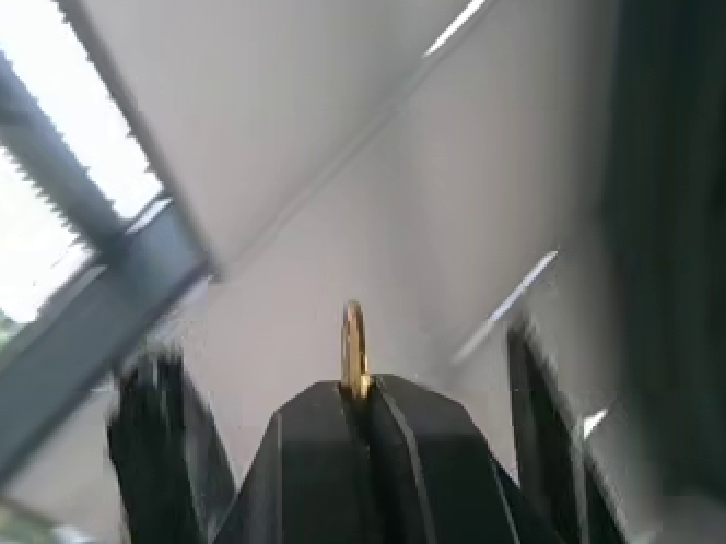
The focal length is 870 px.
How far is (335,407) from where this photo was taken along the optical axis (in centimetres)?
8.6

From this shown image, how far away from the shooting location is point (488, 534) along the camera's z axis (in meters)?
0.07

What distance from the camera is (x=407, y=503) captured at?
0.07 meters

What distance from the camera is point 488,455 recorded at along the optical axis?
0.246ft

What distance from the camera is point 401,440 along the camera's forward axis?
74mm

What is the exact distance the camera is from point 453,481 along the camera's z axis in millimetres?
70
